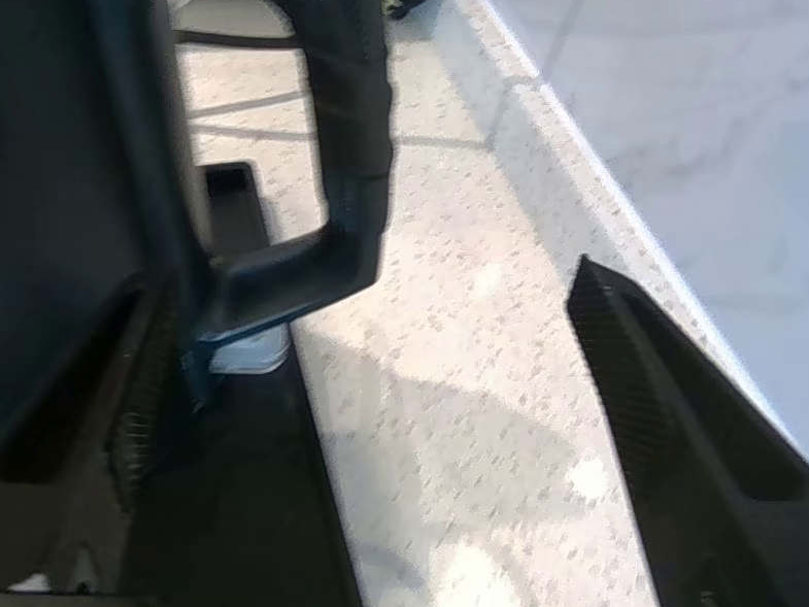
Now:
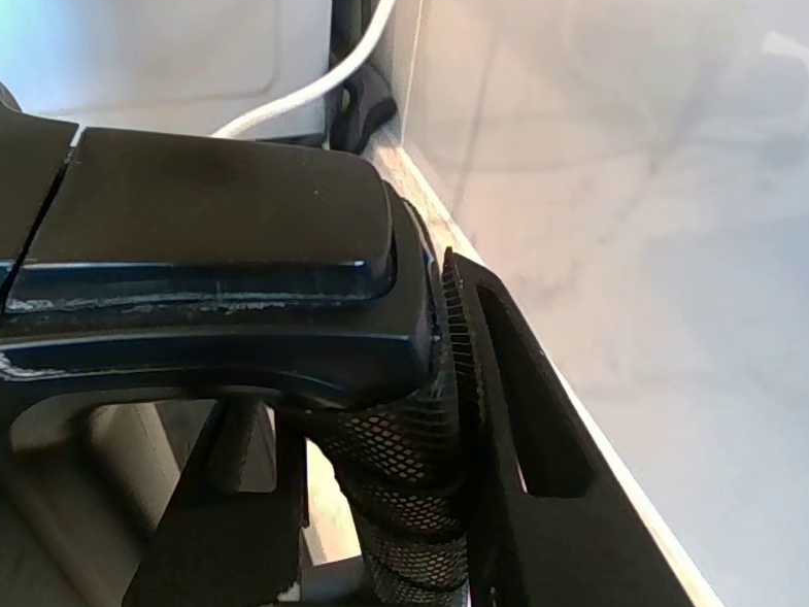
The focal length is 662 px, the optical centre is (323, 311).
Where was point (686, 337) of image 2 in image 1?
out of view
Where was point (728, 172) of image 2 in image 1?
out of view
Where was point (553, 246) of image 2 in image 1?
[697, 110]
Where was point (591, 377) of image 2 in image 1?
[722, 289]
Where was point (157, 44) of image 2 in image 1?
out of view
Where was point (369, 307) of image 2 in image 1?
out of view
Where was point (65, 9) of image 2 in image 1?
out of view
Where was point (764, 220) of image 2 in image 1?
out of view
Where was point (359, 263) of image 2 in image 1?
out of view
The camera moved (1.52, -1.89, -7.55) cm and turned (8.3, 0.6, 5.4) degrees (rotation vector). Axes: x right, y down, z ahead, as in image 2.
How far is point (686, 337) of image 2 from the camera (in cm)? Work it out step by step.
In image 1: out of view, so can't triangulate
Estimated depth ≈ 25.1 cm
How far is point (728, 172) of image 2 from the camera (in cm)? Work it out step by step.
In image 1: out of view, so can't triangulate
Estimated depth ≈ 22.1 cm
